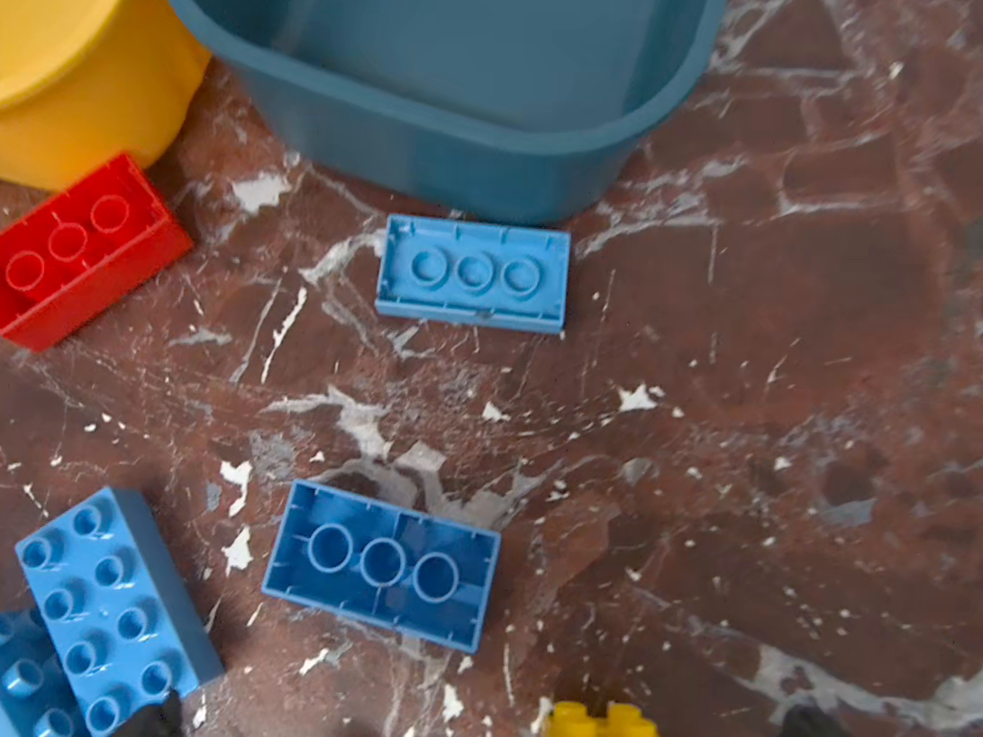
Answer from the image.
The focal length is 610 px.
Query: real length of the blue lego seen at <395, 568>? I need it in cm. Round it.
Result: 7 centimeters
Query: Which has the larger depth value, the dark teal rounded plastic tub seen at <454, 4> or the blue lego seen at <395, 568>?
Result: the dark teal rounded plastic tub
Query: How far is the dark teal rounded plastic tub seen at <454, 4> located from the blue lego seen at <395, 568>? I need it in cm. Round it.
Result: 20 centimeters
